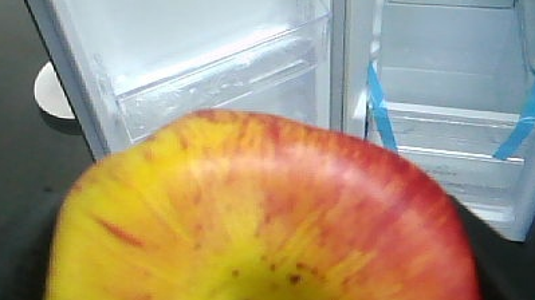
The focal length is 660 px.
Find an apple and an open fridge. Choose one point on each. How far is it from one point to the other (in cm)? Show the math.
Apple: pixel (260, 271), depth ~ 8.8 cm
Open fridge: pixel (468, 30), depth ~ 142.2 cm
Gap across the image ~ 48.2 cm
Depth gap = 142.2 - 8.8 = 133.4 cm
Total distance = sqrt(gap across the image**2 + depth gap**2) = sqrt(48.2**2 + 133.4**2) = 141.8 cm
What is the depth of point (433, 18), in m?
1.42
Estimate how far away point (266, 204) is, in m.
0.09
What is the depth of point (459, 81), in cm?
148.2
